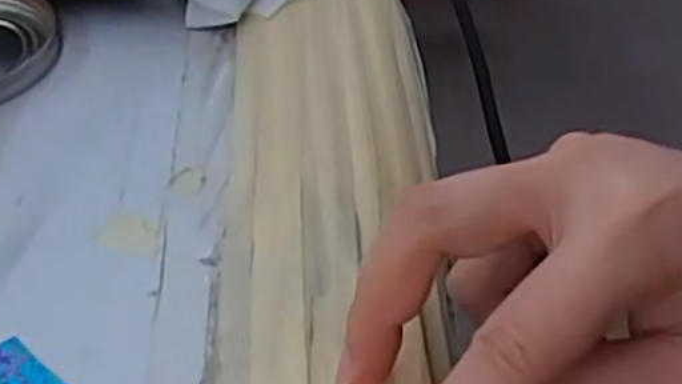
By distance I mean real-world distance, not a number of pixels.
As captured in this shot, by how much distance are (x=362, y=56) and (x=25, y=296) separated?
149 mm

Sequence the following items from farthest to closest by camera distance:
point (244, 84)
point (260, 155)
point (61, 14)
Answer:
point (61, 14)
point (244, 84)
point (260, 155)

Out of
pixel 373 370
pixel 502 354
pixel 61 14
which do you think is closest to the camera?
pixel 502 354

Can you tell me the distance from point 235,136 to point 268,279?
6.5 cm

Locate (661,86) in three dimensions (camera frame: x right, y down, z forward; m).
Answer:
(0.651, -0.215, 1.864)

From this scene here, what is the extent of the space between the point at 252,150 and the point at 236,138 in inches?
0.42

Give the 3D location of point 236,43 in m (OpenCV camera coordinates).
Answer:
(-0.039, -0.056, 0.340)

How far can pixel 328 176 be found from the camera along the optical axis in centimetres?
27.9

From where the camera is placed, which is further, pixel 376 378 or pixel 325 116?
pixel 325 116

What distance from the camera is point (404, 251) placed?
212 millimetres

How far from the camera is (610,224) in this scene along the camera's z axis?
19.7cm

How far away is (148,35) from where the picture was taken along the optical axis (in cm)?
35.5

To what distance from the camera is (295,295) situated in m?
0.247

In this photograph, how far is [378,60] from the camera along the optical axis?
1.101 feet

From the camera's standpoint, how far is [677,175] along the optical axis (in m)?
0.206

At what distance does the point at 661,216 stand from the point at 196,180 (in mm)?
148

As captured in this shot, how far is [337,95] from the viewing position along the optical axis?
311 millimetres

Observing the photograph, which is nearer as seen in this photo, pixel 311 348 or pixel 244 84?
pixel 311 348

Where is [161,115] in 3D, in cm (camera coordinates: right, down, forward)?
(-6.3, -2.7, 31.7)

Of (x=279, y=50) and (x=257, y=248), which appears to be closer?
(x=257, y=248)

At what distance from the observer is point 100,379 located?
0.759ft

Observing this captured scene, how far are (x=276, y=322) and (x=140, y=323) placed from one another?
39 mm

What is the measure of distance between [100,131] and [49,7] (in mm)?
76
